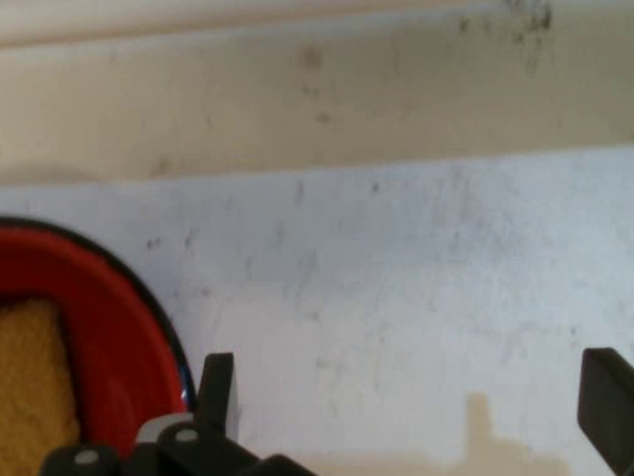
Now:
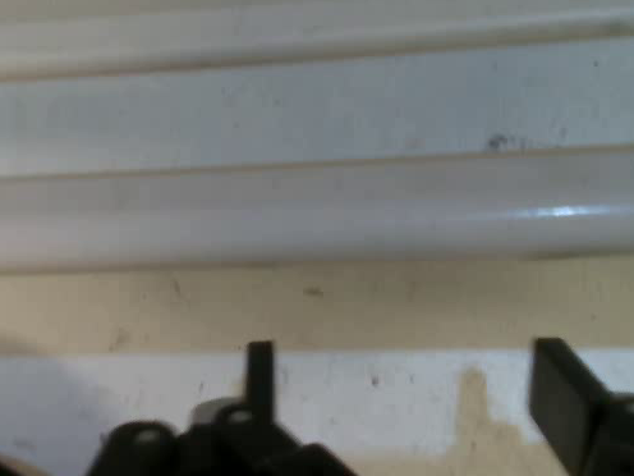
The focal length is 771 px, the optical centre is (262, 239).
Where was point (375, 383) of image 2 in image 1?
[375, 189]
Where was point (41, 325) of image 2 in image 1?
[95, 157]
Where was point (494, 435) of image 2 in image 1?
[476, 226]
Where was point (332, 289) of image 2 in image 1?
[339, 116]
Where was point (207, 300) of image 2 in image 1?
[233, 129]
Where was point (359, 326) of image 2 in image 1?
[363, 145]
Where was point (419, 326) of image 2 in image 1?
[414, 142]
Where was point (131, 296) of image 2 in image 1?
[169, 129]
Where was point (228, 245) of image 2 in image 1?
[247, 12]
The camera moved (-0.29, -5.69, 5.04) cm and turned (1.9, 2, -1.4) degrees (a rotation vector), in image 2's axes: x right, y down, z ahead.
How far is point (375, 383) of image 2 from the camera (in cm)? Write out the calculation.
In image 1: (375, 189)
Lens distortion: small
Corrected for the turn = (375, 189) rotated by (-1.9, -2, 1.4) degrees = (348, 217)
Disparity in y = 217 - 383 = -166 px
Pixels from centre = 217 - 239 = -22 px
Depth = (focal length · move down - pixels from centre · move ahead) / disparity = (771 · (-5.69) - (-22) · 5.04) / (-166) = (-4386.99 - (-110.88)) / (-166) = -4276.11 / (-166) = 25.8 cm
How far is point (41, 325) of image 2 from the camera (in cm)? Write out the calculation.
In image 1: (95, 157)
Lens distortion: small
Corrected for the turn = (95, 157) rotated by (-1.9, -2, 1.4) degrees = (69, 178)
Disparity in y = 178 - 325 = -147 px
Pixels from centre = 178 - 239 = -61 px
Depth = (focal length · move down - pixels from centre · move ahead) / disparity = (771 · (-5.69) - (-61) · 5.04) / (-147) = (-4386.99 - (-307.44)) / (-147) = -4079.55 / (-147) = 27.8 cm
